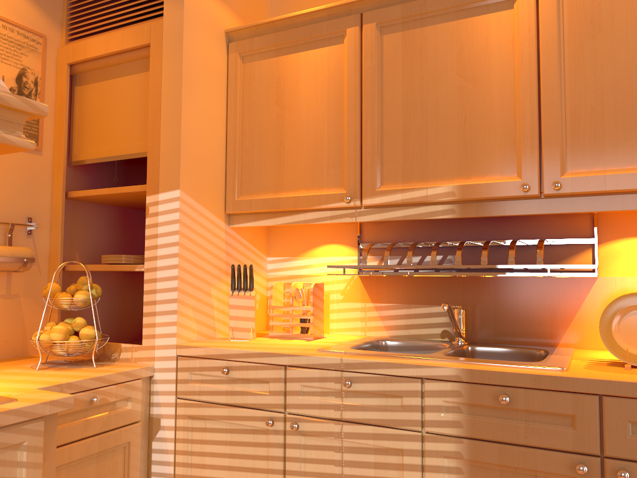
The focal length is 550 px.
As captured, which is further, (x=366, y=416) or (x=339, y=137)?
(x=339, y=137)

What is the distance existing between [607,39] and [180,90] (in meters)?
1.43

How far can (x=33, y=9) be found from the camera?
7.46ft

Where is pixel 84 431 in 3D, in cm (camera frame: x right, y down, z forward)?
(-74, 61, 174)

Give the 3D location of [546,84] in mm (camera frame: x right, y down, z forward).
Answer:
(706, -479, 1708)

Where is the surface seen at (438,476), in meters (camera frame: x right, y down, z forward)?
(0.33, 0.65, 1.52)

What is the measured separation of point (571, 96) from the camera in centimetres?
168

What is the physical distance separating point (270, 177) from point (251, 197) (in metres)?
0.11

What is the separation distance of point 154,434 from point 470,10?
1840 millimetres

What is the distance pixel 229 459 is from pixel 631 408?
1.22 metres

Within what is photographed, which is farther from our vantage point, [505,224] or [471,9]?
[505,224]

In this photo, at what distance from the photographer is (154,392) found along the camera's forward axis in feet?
6.58

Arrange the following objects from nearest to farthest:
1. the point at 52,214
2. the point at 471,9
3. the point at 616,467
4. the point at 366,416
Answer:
the point at 616,467
the point at 366,416
the point at 471,9
the point at 52,214

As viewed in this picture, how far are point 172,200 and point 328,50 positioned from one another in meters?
0.81

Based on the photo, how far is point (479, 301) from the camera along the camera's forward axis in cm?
208

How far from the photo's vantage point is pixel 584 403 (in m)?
1.37

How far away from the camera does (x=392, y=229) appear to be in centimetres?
226

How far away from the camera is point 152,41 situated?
6.94ft

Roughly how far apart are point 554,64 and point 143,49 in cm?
152

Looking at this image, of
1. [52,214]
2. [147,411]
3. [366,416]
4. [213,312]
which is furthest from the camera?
[52,214]

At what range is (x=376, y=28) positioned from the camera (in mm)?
1987

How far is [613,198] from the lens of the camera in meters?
1.63

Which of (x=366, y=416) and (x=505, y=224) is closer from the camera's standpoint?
(x=366, y=416)
